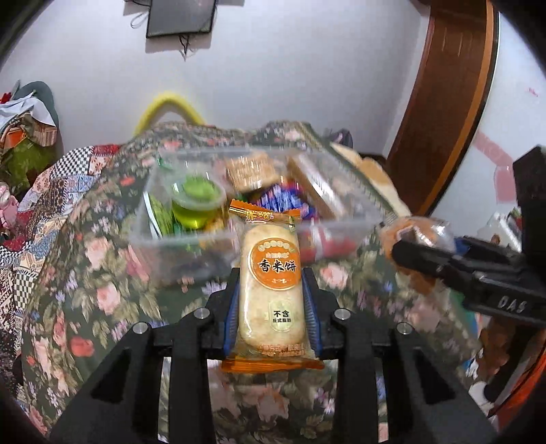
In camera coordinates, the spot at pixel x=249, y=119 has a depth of 53.9 inches.
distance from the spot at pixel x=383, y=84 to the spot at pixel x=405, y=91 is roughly 13.6 inches
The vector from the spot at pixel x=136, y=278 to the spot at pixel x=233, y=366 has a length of 7.0 inches.
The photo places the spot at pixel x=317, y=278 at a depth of 8.9 inches.
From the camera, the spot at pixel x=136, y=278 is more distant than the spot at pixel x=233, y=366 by 4.5 inches.
